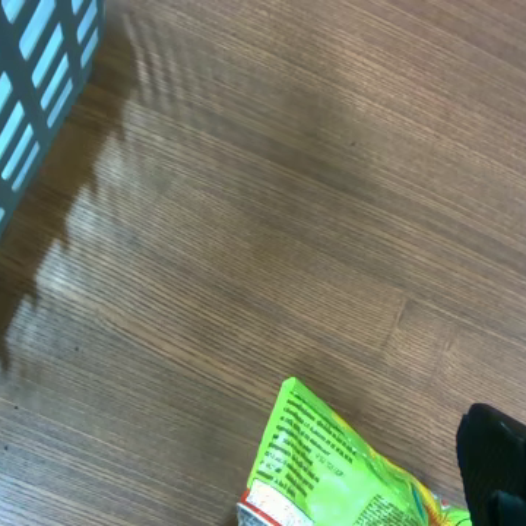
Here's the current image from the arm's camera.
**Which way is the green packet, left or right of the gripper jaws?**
right

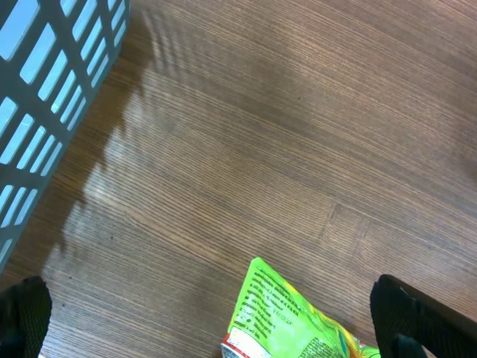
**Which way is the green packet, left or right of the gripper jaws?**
right

